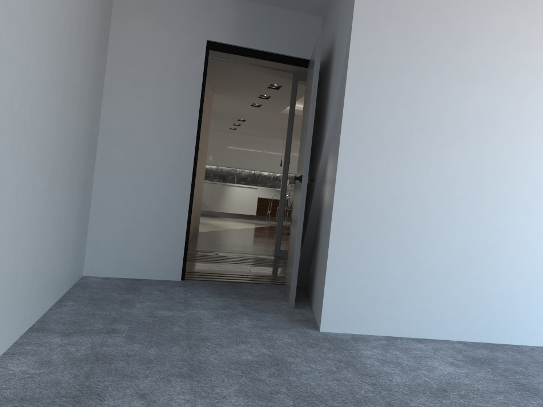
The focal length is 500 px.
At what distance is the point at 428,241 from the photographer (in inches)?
124

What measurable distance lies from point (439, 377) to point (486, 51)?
2.07 meters

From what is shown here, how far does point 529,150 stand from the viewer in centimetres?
315

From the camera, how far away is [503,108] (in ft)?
10.3

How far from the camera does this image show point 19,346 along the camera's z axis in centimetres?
249

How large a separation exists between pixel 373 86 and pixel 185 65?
1925 mm

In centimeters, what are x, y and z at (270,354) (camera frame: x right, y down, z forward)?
(0, 78, 263)

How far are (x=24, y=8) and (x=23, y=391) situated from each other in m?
1.48

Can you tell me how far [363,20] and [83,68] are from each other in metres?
1.83

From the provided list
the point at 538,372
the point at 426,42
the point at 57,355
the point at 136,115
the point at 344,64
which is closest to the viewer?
the point at 57,355

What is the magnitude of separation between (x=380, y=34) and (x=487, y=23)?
0.73m

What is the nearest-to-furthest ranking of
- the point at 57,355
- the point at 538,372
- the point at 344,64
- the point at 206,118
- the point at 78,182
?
the point at 57,355, the point at 538,372, the point at 344,64, the point at 78,182, the point at 206,118

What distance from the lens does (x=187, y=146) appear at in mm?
4425

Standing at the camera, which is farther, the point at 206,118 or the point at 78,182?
the point at 206,118

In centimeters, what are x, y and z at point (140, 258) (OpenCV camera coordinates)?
(-109, 46, 439)

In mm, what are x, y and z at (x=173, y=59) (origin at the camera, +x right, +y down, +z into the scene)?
(-817, -1221, 4377)

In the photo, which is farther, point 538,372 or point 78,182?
point 78,182

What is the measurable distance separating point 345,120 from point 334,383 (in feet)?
5.24

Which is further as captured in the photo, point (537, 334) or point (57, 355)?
point (537, 334)

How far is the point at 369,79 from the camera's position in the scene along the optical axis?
312 centimetres

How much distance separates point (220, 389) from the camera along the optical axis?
2.13 meters

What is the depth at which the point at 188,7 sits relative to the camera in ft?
14.4

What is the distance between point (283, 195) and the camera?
683 centimetres
